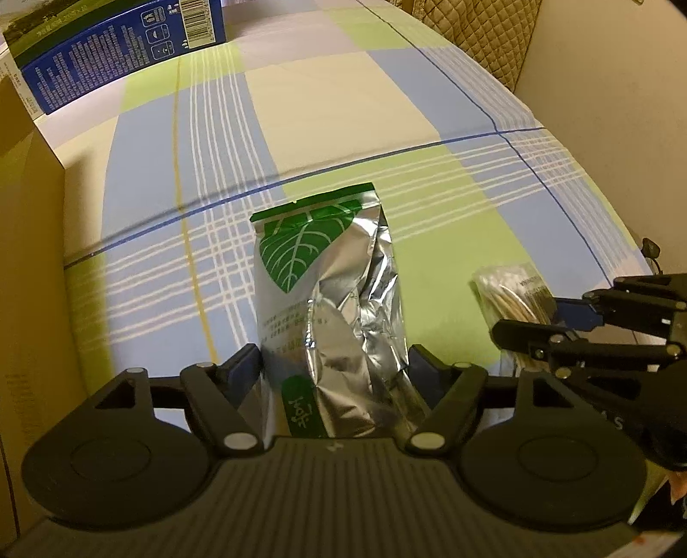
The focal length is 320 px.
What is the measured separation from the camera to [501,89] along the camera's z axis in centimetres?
30.9

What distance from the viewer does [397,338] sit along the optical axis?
0.14m

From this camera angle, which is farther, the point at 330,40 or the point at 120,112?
the point at 330,40

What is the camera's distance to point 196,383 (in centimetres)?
8.3

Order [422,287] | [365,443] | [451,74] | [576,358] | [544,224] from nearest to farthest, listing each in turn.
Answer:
1. [365,443]
2. [576,358]
3. [422,287]
4. [544,224]
5. [451,74]

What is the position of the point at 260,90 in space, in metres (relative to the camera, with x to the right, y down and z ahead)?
(-0.072, -0.176, 0.272)

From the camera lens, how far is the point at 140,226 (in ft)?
0.66

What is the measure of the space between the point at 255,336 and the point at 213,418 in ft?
0.36

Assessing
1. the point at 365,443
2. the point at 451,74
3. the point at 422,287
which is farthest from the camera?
the point at 451,74

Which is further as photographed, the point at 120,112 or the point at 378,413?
the point at 120,112

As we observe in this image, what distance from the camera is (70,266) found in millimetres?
184

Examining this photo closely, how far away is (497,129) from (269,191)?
23.3cm

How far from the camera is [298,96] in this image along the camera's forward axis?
0.27 meters

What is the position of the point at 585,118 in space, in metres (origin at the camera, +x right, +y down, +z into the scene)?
(0.628, -0.383, 0.548)

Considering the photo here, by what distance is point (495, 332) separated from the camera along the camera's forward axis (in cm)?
16.9

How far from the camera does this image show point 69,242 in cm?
19.2

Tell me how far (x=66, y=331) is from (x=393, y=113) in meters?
0.32

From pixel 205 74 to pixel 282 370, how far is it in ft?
1.07

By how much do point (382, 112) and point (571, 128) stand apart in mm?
707

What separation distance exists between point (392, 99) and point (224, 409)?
297mm

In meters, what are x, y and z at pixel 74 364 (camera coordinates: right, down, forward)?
(-0.167, 0.060, 0.149)

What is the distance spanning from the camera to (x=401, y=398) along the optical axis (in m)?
0.12

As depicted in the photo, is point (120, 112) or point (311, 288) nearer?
point (311, 288)
